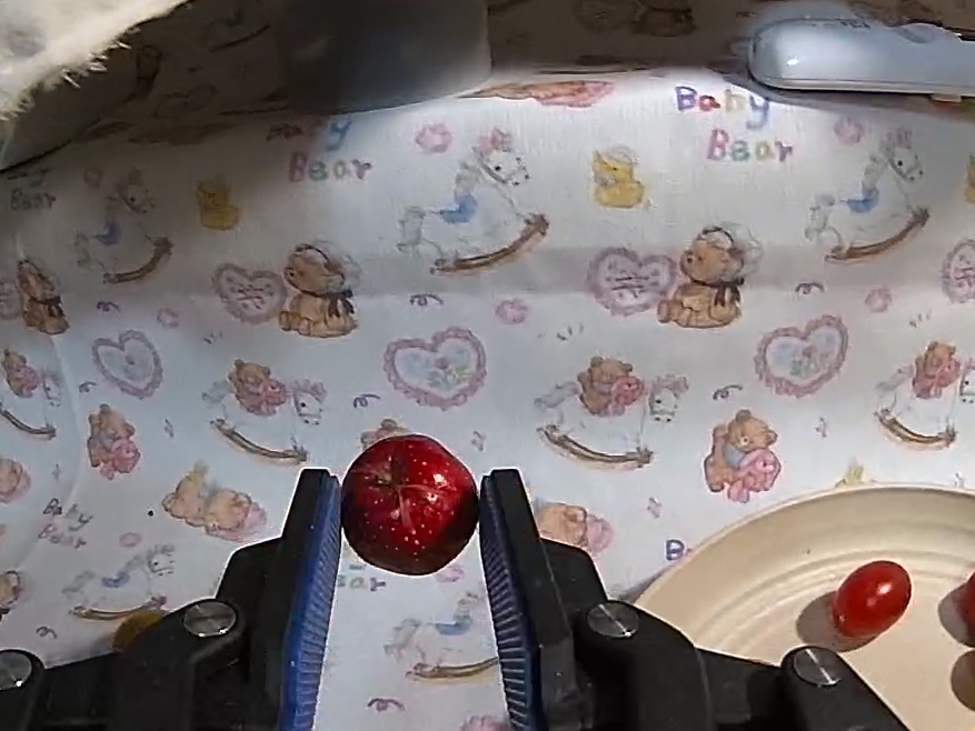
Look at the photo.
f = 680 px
to get centred horizontally in the frame, the cream plate at (752, 593) needs to go left.
In the photo, the cream plate at (752, 593) appears, relative to the small red apple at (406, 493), more to the right.
